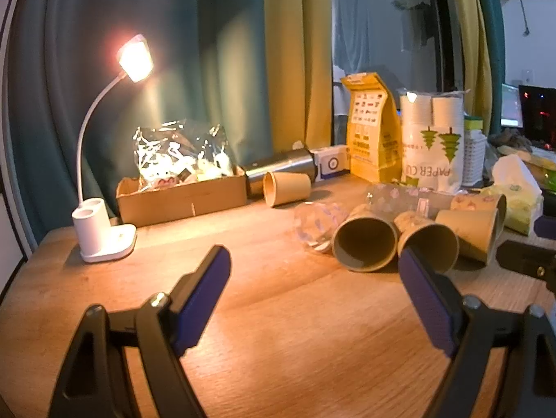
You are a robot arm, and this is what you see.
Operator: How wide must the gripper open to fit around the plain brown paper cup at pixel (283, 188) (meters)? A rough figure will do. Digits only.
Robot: 0.06
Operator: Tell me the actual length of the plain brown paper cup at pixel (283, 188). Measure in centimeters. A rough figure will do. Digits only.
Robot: 10
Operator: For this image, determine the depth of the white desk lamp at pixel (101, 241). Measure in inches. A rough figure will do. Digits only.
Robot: 11
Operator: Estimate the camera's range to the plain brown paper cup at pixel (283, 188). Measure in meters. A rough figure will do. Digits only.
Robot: 0.47
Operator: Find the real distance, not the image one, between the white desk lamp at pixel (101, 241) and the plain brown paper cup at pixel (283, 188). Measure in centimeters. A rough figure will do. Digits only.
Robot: 34
